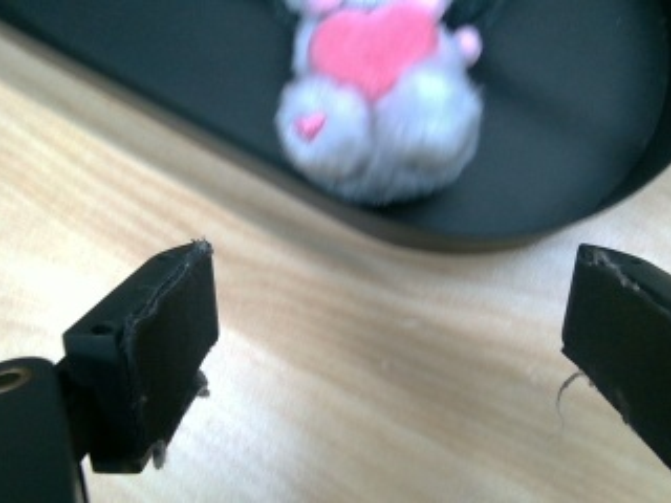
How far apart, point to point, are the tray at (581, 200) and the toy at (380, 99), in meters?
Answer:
approximately 0.080 m
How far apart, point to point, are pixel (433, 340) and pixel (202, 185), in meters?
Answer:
approximately 0.094 m
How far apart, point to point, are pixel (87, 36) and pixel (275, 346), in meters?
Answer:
approximately 0.134 m
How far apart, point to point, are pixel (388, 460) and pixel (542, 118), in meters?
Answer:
approximately 0.123 m
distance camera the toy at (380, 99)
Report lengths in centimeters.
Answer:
approximately 11.4 cm
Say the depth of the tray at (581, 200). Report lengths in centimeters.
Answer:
approximately 14.7 cm
